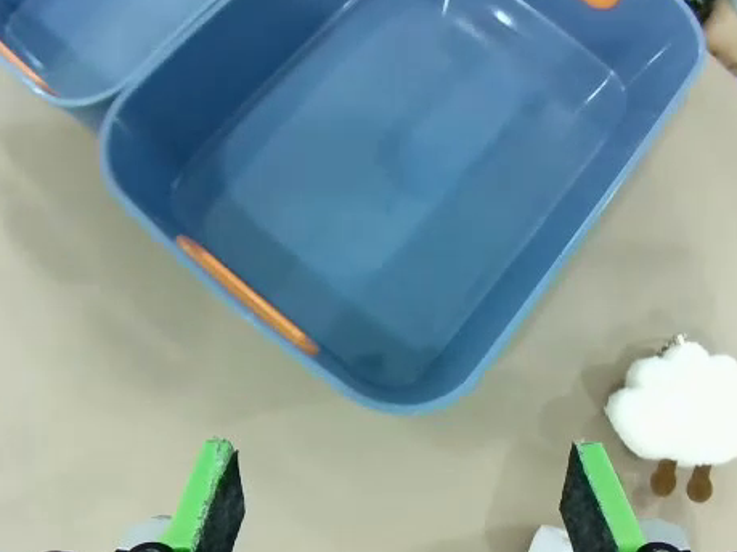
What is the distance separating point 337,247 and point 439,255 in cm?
5.7

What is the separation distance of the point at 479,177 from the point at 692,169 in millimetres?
155

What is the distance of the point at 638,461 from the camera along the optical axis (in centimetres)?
31.5

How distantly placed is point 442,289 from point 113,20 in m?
0.29

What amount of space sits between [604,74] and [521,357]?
19.6cm

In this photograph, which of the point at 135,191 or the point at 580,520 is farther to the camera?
the point at 135,191

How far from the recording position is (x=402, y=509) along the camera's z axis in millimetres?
307

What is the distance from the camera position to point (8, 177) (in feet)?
1.10

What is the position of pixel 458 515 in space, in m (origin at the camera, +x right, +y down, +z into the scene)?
(0.050, 0.135, 0.307)

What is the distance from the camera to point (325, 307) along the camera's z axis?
319 millimetres

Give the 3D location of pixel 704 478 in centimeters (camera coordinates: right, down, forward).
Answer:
(19.7, 11.7, 28.8)

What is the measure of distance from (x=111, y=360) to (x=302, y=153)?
0.17 meters

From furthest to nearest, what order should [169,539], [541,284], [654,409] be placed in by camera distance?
[654,409] → [541,284] → [169,539]

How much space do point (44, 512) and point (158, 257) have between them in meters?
0.17

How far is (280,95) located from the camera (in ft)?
1.11

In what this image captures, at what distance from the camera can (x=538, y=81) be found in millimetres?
349

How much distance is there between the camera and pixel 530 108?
345 millimetres

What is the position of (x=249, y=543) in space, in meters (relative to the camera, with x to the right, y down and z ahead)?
(-0.068, 0.150, 0.301)

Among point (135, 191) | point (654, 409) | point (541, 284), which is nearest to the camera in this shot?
point (541, 284)

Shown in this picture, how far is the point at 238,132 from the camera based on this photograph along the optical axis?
333mm

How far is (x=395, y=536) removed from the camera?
0.999 ft

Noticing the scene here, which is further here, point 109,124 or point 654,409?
point 654,409
